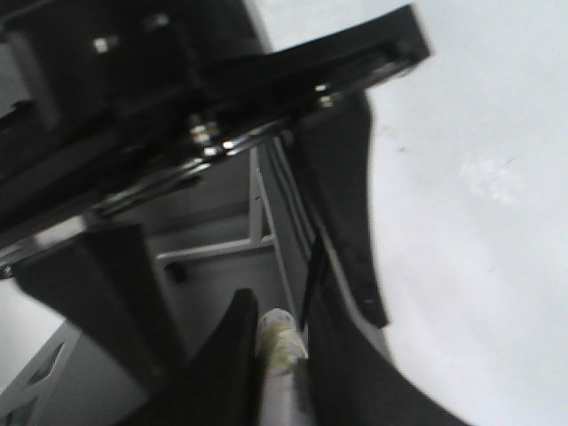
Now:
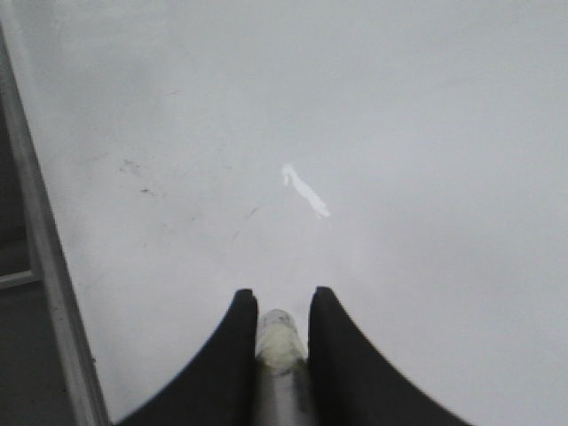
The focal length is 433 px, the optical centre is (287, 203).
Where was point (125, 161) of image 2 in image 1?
[379, 128]
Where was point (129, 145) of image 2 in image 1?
[381, 115]
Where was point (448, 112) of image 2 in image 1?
out of view
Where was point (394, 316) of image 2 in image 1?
out of view
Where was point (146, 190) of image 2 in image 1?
[403, 149]
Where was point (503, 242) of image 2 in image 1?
out of view
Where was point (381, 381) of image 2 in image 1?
on the gripper
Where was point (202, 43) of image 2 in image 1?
[448, 23]
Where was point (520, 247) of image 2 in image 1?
out of view
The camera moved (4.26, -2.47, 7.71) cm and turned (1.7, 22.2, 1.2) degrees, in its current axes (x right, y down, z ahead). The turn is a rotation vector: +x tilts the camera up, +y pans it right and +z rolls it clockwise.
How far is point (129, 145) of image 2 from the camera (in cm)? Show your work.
In image 1: (381, 115)
Lens distortion: small
Corrected for the turn = (381, 115) rotated by (-1.7, -22.2, -1.2) degrees = (209, 129)
Shift in x = 209 - 129 = 80 px
Pixels from centre = 209 - 287 = -78 px
Depth = (focal length × move right - pixels from centre × move ahead) / shift = (433 × 4.26 - (-78) × 7.71) / 80 = (1844.58 - (-601.38)) / 80 = 2445.96 / 80 = 30.6 cm
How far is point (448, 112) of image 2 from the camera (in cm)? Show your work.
In image 1: out of view, so can't triangulate
Estimated depth ≈ 21.3 cm
